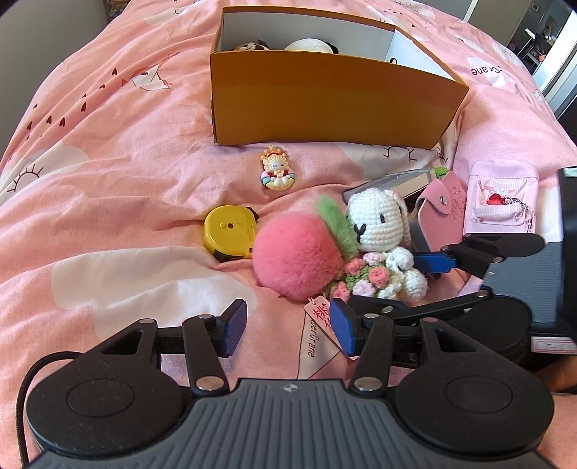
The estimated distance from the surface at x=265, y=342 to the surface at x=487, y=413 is 14.4 centimetres.
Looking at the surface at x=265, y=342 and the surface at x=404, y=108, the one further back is the surface at x=404, y=108.
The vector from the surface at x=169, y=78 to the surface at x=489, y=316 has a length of 46.3 centimetres.
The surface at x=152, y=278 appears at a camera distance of 18.4 centimetres.
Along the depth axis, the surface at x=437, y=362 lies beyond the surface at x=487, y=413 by 2.3 centimetres.
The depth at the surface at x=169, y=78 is 32.7 centimetres.
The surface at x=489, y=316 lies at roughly 10.9 centimetres from the camera.
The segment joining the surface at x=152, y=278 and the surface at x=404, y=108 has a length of 31.3 centimetres.
